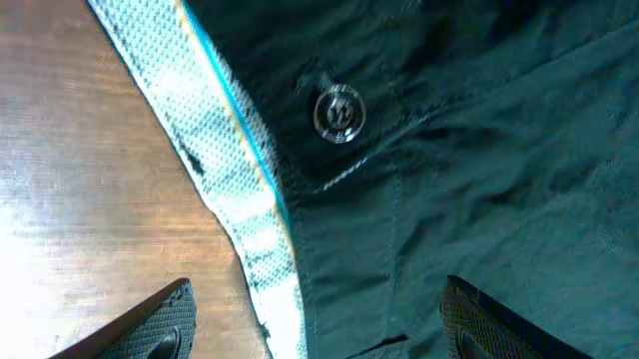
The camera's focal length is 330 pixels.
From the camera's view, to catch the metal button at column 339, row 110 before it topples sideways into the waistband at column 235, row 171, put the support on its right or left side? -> Left
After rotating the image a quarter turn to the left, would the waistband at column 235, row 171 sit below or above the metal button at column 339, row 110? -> Below
